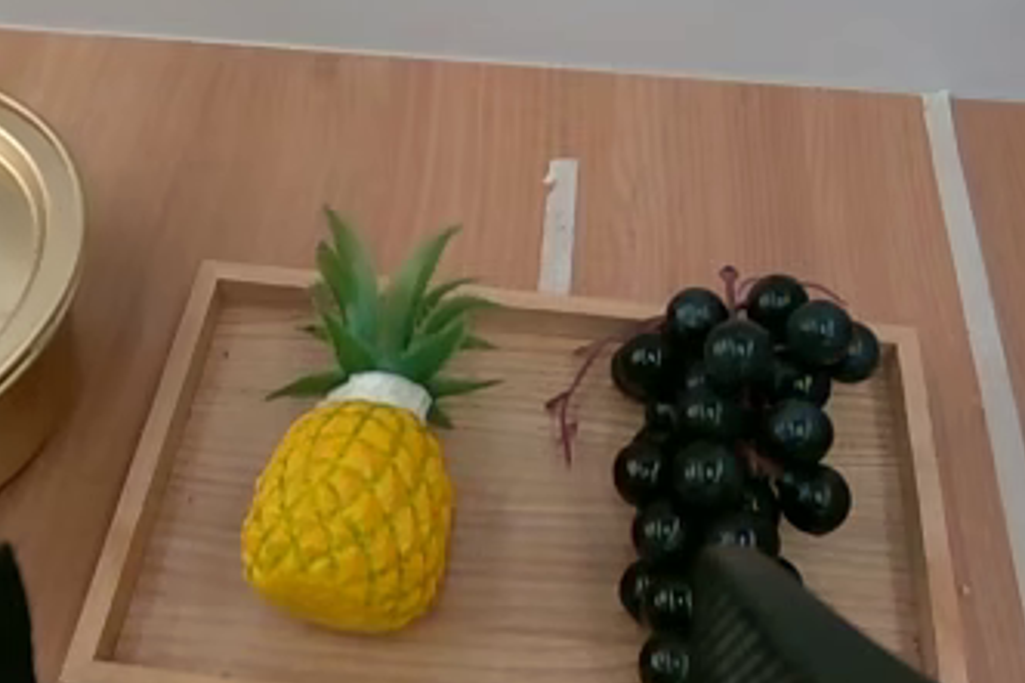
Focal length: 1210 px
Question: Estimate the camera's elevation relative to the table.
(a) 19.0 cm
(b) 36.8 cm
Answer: b

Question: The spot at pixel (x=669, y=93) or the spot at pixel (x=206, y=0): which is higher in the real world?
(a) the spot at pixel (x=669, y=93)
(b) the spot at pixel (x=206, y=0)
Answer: b

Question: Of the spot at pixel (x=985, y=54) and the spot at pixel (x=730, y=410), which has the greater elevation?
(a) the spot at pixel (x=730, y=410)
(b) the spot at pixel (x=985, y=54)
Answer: a

